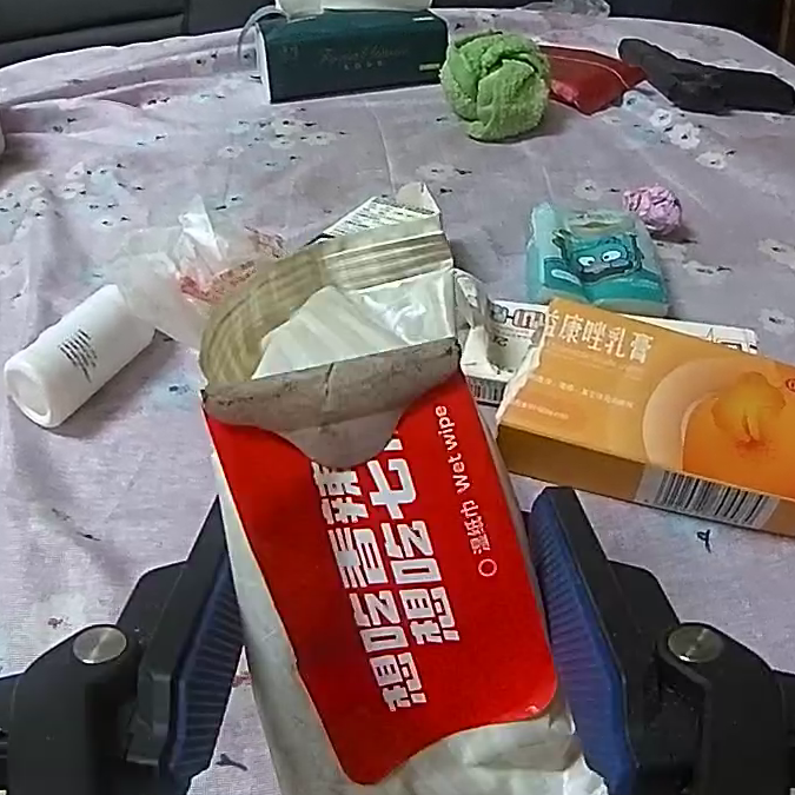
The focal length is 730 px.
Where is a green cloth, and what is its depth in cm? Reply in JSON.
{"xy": [497, 78], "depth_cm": 44.1}
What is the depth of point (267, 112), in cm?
51.2
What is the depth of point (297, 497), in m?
0.096
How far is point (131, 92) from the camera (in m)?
0.541
